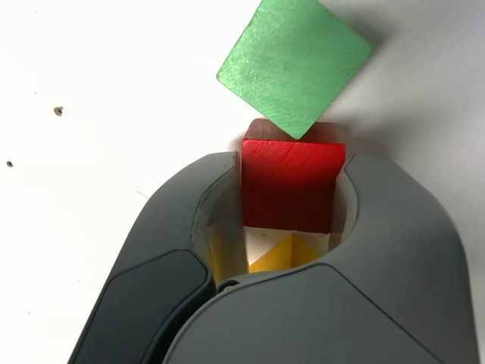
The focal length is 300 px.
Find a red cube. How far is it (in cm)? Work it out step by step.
Position in the image: (292, 183)
Edges: (289, 229), (294, 138)
Size in pixels = √((294 − 289)² + (229 − 138)²) = 91 px
Actual size ≈ 3.8 cm
Depth = focal length × actual size / size in pixels = 300 × 3.8 / 91 = 12.5 cm
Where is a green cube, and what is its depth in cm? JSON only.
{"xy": [292, 64], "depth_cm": 10.7}
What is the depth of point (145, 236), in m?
0.081
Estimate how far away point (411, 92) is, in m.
0.135
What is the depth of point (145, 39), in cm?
14.6
